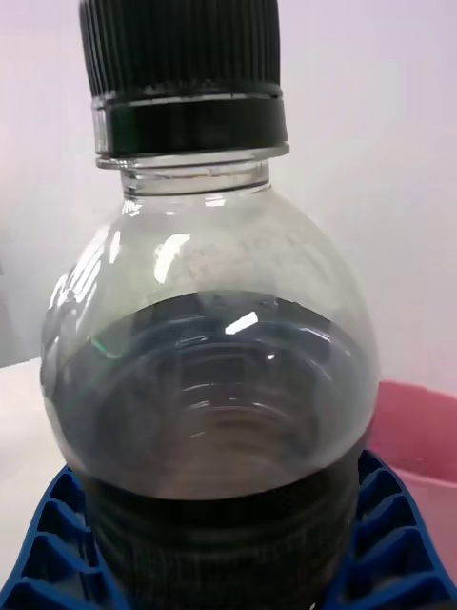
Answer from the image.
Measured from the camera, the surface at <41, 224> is 953 mm away.
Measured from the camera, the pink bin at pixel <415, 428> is 394 mm away.
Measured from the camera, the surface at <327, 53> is 447 mm away.
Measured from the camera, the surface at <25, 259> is 1046 mm away.
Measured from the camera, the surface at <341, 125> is 455 mm away.
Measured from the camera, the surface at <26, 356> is 1158 mm away.
